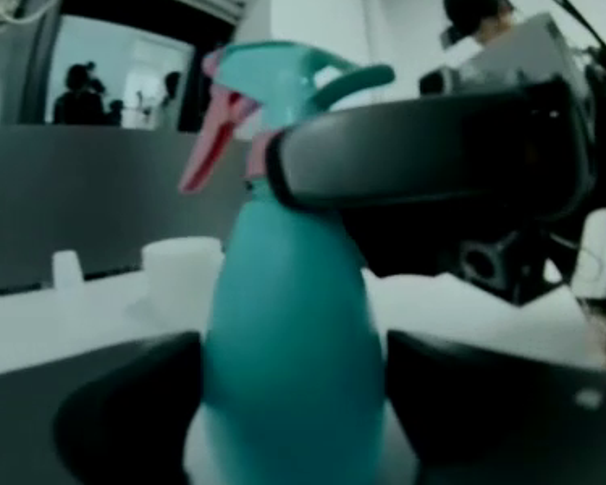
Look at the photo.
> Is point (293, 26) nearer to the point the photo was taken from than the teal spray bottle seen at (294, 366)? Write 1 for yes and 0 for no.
0
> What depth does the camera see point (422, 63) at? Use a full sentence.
Relative to the camera, point (422, 63) sits at a depth of 56.2 inches.
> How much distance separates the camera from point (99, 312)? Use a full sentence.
The distance between the lens and point (99, 312) is 9.4 inches.
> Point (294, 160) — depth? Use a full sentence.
Looking through the camera, point (294, 160) is about 2.9 inches away.
